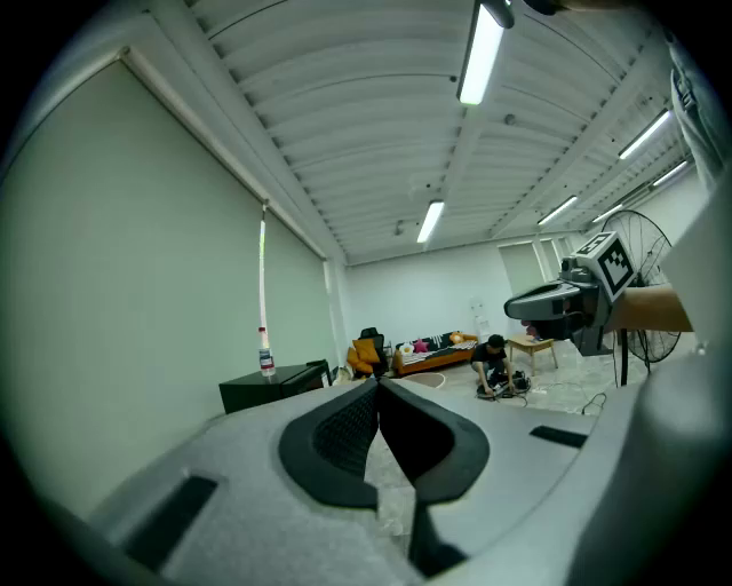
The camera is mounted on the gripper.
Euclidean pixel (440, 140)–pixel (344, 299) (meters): 2.98
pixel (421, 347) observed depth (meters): 3.60
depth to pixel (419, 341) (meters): 3.69
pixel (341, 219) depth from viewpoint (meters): 2.65
